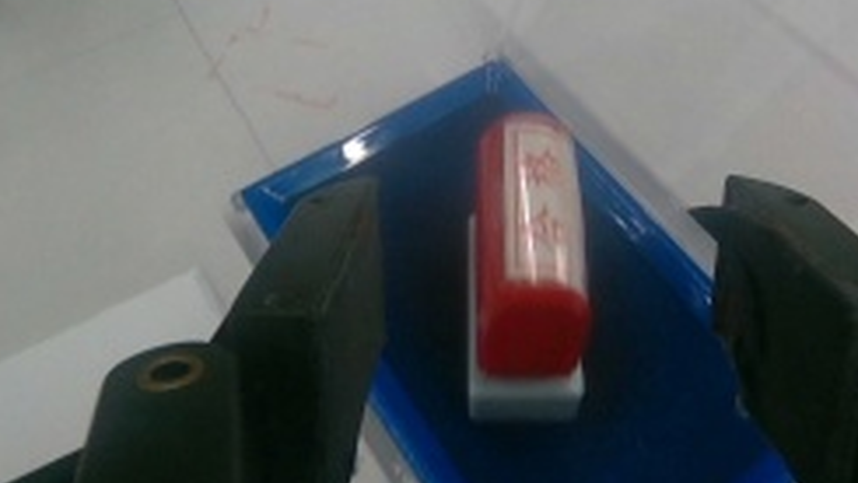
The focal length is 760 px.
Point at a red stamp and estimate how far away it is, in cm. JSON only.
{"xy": [534, 257], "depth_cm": 14.0}
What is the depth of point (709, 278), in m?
0.18
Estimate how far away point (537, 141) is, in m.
0.15
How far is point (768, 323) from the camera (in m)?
0.09
